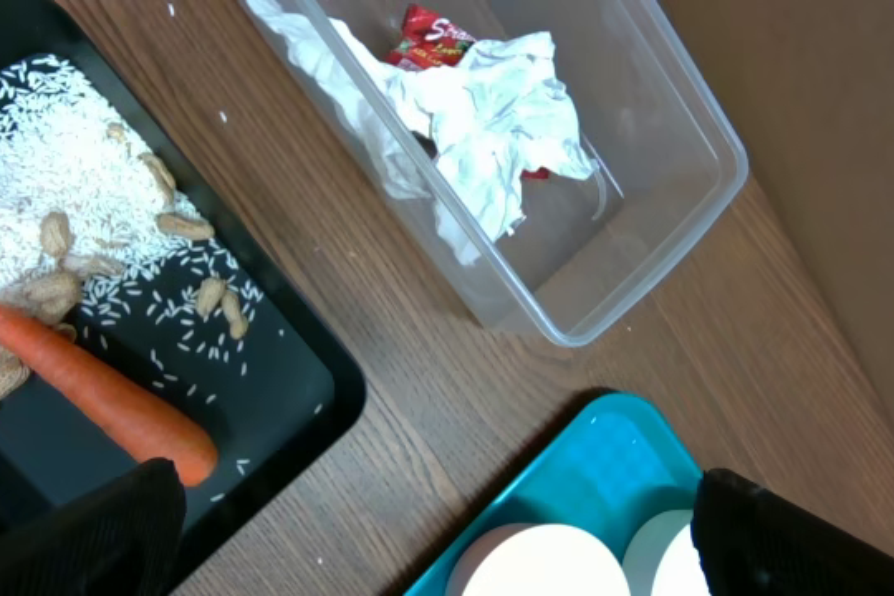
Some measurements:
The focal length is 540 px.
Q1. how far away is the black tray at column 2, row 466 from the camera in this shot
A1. 26.3 centimeters

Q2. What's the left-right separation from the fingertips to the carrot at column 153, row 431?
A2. left by 14.2 centimeters

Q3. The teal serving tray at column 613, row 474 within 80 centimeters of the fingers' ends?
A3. yes

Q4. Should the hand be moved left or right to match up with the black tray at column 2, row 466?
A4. left

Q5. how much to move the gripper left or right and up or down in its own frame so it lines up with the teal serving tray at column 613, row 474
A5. right by 12.7 centimeters; down by 21.6 centimeters

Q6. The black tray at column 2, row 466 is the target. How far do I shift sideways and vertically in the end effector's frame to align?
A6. left by 21.7 centimeters; down by 11.7 centimeters

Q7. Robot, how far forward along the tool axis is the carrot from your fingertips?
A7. 13.8 centimeters

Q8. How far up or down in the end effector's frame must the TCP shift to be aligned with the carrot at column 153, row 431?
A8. down by 10.2 centimeters

